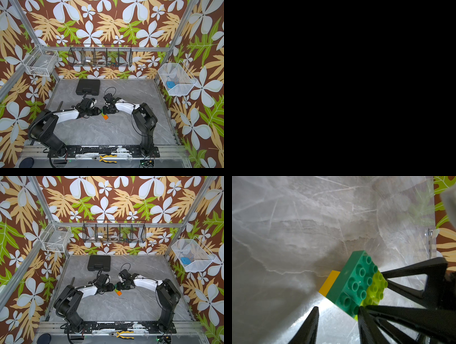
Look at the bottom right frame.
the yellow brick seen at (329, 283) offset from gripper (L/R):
1.0cm left
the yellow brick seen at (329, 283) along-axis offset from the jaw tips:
2.7cm
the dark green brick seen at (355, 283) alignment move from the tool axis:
1.8cm right, 2.2cm up
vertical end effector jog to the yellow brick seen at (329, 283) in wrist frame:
1.2cm up
